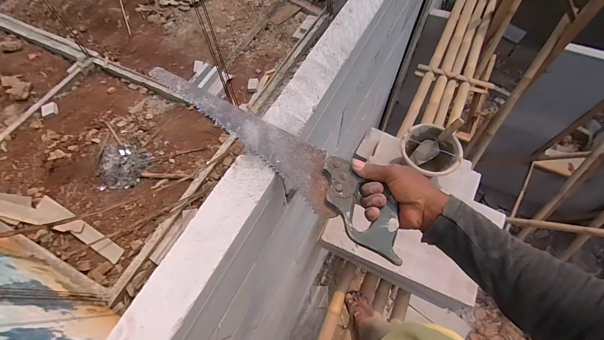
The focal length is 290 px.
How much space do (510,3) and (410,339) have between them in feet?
8.36

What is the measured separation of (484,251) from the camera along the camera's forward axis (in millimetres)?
335

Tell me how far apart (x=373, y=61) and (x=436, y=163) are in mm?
782

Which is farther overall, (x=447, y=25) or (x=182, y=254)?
(x=447, y=25)

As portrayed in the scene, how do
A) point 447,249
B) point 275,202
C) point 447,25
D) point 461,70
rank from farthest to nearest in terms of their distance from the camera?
point 447,25 → point 461,70 → point 275,202 → point 447,249

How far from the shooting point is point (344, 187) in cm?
41.1

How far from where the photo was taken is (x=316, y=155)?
0.45 metres

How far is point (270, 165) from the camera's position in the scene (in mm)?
457

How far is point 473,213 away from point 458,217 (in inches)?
0.75

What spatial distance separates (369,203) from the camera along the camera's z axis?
39.3 centimetres

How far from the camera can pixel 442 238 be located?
36.3 cm

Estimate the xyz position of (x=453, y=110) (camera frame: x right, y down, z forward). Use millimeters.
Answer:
(1014, -398, 1907)

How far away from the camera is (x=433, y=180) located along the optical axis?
1373 mm

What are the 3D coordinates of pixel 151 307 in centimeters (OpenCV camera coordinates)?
(-19.9, 18.2, 37.8)

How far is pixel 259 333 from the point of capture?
114.8 centimetres

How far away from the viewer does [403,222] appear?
1.251ft

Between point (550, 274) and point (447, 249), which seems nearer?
point (550, 274)

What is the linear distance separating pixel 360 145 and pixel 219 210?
51.21 inches

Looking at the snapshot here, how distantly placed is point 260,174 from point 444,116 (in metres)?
1.78

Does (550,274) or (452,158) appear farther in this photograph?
(452,158)

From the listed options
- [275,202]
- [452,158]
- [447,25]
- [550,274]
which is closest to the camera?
[550,274]

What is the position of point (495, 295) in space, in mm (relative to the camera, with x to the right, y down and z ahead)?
(227, 147, 335)

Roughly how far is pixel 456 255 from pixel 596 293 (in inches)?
4.96
